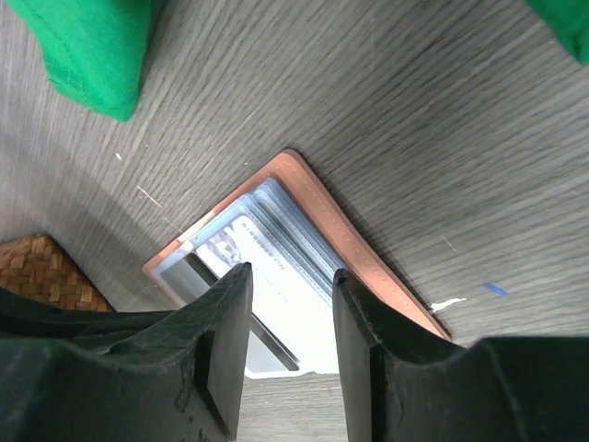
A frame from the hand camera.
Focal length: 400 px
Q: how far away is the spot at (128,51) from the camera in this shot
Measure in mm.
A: 118
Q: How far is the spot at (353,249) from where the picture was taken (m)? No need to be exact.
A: 0.15
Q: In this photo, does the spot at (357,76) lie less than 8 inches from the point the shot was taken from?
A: yep
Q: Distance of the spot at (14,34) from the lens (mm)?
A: 183
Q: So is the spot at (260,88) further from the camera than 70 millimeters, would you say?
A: yep
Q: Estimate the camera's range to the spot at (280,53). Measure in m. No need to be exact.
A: 0.12
